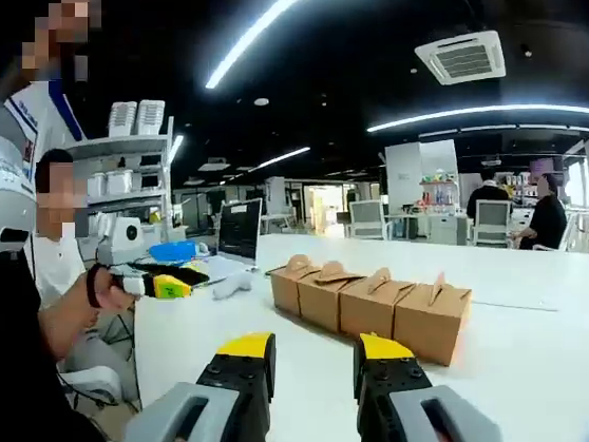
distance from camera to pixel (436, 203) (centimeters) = 328
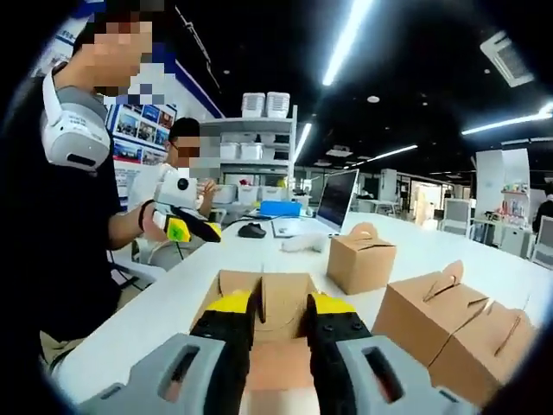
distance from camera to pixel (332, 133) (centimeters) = 444
